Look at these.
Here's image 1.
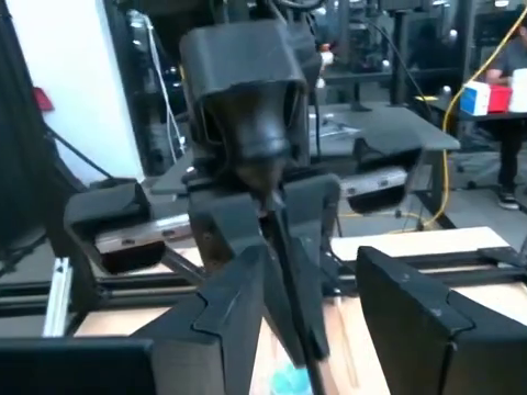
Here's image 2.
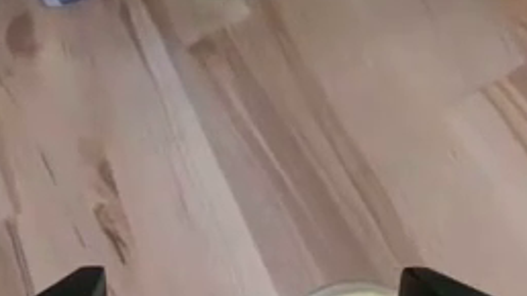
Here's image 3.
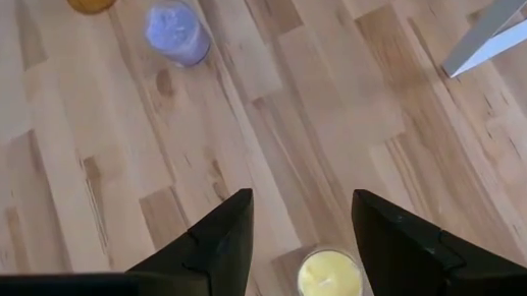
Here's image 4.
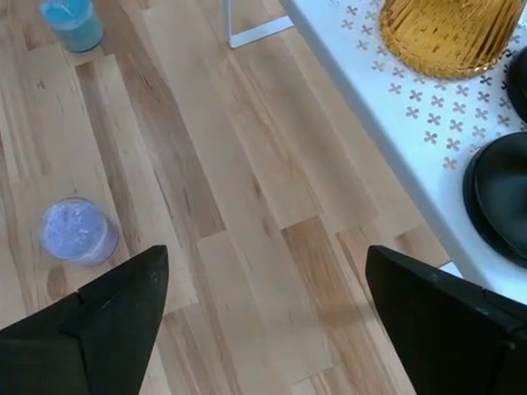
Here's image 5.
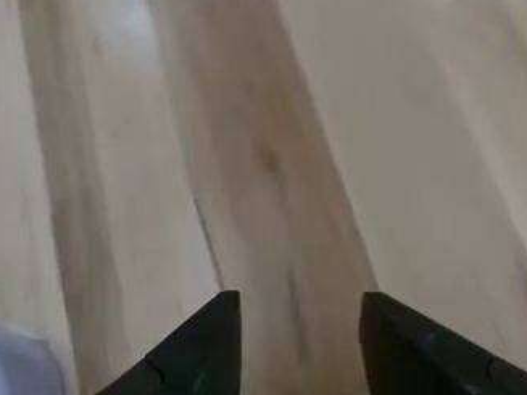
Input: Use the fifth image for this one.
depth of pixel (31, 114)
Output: Roughly 17.4 centimetres from the viewpoint.
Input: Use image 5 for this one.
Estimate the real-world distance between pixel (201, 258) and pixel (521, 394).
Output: Best guess: 10.3 centimetres.
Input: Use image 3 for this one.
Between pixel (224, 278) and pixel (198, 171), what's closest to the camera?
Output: Pixel (224, 278) is closer.
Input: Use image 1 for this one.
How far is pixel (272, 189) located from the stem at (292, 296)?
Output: I get 5.0 centimetres.
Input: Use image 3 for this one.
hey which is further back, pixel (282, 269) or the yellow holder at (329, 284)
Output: Pixel (282, 269), I'd say.
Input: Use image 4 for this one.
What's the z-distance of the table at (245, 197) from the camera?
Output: 33.1 centimetres, roughly.
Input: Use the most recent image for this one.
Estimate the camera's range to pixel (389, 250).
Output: Pixel (389, 250) sits about 15.1 centimetres away.
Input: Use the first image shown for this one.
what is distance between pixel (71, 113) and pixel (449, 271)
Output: Somewhere around 331.9 centimetres.
